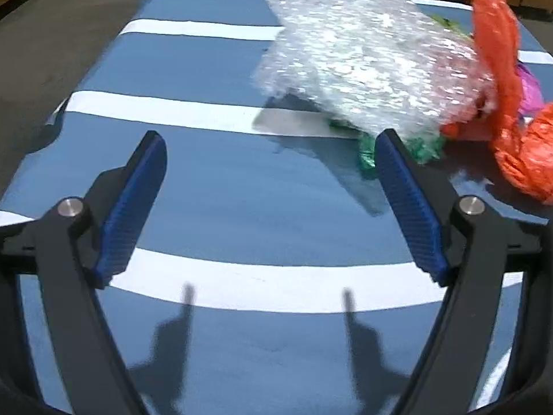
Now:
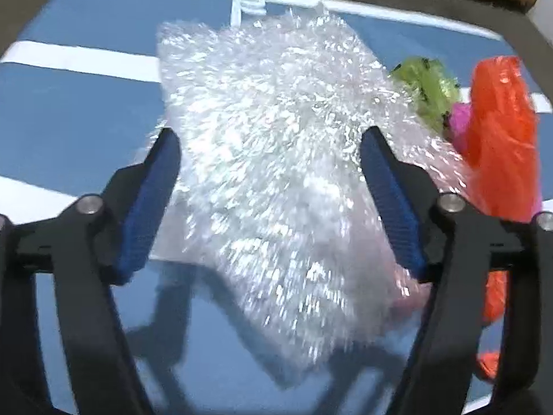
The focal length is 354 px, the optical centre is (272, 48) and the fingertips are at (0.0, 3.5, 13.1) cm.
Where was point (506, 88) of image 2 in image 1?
[500, 20]
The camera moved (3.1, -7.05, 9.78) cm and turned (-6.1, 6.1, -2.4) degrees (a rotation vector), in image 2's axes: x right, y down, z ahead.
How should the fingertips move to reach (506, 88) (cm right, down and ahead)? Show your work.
Match in image 1: (500, 20)
Lens distortion: too large to triangulate
Depth by eye ≈ 14.2 cm
Right of the camera ≈ 11.2 cm
Down from the camera ≈ 1.9 cm
From the fingertips = (right, down, depth) − fingertips = (11.2, 1.9, 14.2) − (0.0, 3.5, 13.1) = (11.2, -1.6, 1.1) cm
Between the fingers? no
